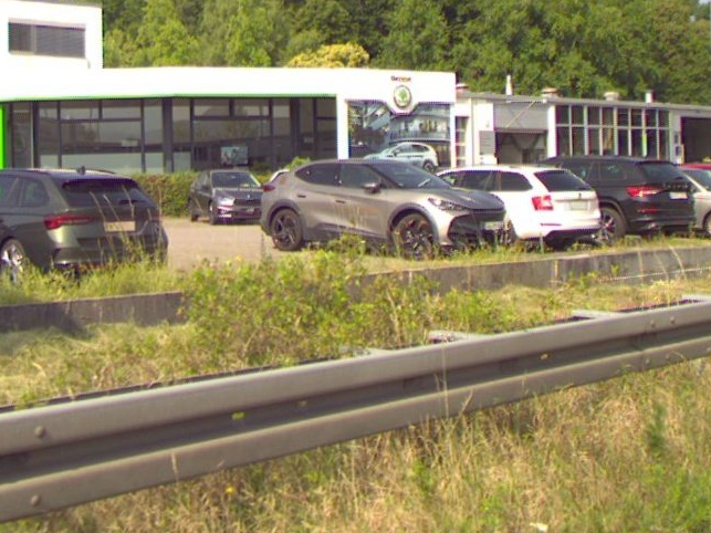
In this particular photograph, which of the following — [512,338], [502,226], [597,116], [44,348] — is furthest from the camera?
[597,116]

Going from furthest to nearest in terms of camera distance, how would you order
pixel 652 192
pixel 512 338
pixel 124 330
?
pixel 652 192 > pixel 512 338 > pixel 124 330

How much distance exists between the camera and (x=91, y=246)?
39.2ft

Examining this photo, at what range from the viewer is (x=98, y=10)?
5615cm

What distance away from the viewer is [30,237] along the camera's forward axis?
12301 millimetres

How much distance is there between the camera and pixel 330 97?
44.5 meters

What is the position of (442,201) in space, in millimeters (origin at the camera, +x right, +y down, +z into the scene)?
(1268, -960, 17231)

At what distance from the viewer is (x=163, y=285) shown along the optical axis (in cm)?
1114

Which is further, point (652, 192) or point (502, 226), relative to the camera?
point (652, 192)

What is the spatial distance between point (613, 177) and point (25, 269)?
13.6 metres

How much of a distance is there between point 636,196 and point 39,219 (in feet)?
41.2

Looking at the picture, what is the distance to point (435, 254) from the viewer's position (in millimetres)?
15427

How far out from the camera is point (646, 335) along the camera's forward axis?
239 inches

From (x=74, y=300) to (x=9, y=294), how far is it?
65 centimetres

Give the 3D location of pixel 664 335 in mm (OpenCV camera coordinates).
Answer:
(1560, 331, 6195)

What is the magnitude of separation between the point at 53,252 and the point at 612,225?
12651 millimetres

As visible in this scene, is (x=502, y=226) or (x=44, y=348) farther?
(x=502, y=226)

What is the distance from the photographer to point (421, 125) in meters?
39.5

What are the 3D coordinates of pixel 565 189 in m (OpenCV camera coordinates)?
(3.42, -1.28, 19.41)

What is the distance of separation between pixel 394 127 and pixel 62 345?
99.5ft

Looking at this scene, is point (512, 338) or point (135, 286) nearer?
point (135, 286)

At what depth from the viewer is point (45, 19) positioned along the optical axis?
5387 cm

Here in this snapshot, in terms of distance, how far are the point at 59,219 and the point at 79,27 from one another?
152 ft
